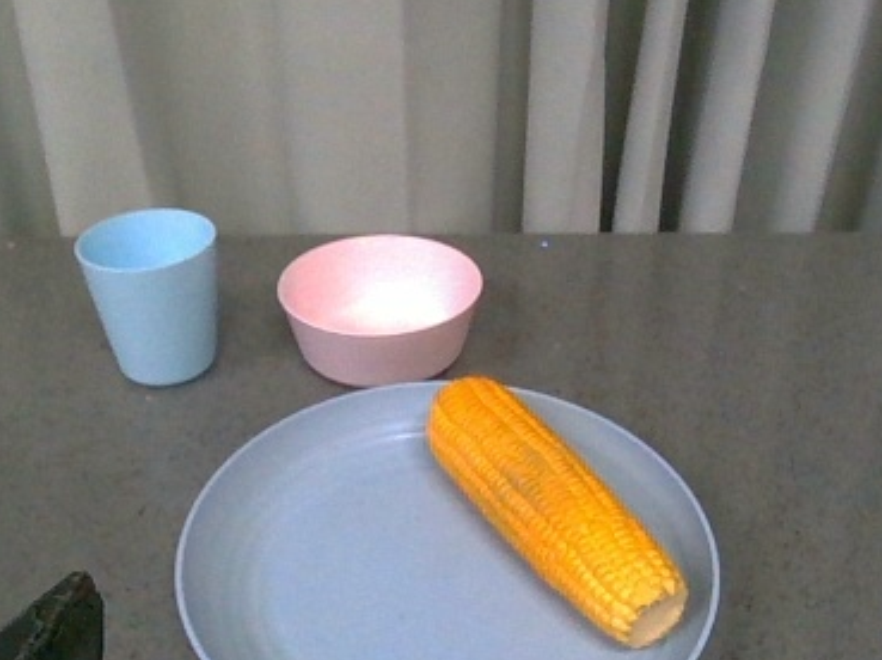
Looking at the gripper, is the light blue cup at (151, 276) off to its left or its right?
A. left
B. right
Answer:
A. left
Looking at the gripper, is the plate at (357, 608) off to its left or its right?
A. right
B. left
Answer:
B. left
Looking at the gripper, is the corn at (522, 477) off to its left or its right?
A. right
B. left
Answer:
A. right
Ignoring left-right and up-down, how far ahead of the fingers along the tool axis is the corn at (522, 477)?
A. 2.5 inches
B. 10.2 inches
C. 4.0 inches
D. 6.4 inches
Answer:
B. 10.2 inches
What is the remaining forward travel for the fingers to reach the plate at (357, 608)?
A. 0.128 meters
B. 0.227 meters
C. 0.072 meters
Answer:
B. 0.227 meters
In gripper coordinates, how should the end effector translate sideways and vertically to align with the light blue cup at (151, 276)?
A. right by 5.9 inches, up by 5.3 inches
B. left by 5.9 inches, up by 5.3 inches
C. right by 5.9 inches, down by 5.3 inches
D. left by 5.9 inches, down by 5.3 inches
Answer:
D. left by 5.9 inches, down by 5.3 inches
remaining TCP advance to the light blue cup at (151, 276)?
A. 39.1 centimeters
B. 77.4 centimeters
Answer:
A. 39.1 centimeters
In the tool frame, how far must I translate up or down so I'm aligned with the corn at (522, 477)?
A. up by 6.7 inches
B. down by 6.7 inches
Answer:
B. down by 6.7 inches
